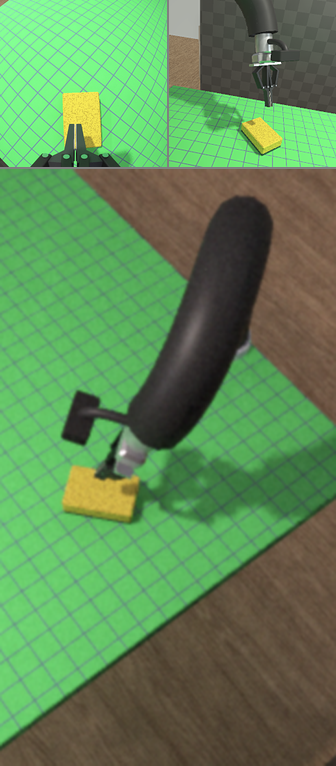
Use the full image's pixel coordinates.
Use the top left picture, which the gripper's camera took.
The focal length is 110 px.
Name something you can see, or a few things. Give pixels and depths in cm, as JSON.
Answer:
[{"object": "sponge", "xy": [83, 115], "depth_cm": 19.7}]

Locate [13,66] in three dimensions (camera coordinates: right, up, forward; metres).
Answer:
(-0.171, 0.043, 0.239)

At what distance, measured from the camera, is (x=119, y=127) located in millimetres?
226

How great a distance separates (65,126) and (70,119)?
1.6 centimetres

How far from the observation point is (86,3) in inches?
12.40

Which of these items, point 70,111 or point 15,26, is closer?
point 70,111

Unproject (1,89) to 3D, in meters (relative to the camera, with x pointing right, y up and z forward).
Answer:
(-0.195, -0.015, 0.222)

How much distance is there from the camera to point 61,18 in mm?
288

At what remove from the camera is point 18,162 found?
0.18m

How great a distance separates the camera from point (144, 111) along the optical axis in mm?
240

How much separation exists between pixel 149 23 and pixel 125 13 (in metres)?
0.10

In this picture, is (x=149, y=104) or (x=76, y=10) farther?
(x=76, y=10)

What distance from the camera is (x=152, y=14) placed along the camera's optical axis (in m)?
0.34

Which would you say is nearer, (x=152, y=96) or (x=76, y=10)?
(x=152, y=96)

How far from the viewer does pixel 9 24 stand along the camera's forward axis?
27.2 centimetres

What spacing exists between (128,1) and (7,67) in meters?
0.48

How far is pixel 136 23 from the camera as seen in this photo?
312 mm
